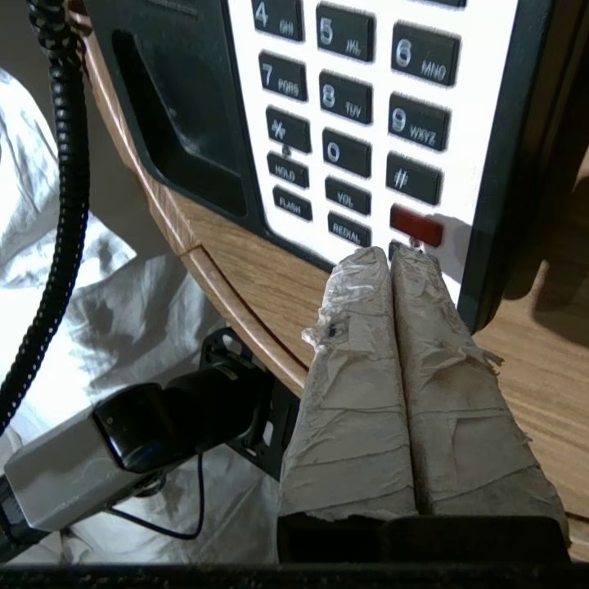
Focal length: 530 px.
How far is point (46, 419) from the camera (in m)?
0.78
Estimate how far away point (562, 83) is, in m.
0.11
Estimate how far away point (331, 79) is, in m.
0.12
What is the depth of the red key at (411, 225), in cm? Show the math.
True size ≈ 1.5 cm
Endpoints: (390, 216), (442, 238)
Size in the image = √((442 − 390)² + (238 − 216)²) = 56 px
Distance from the camera = focal length × true size / size in the image = 530 × 1.5 / 56 = 14.2 cm
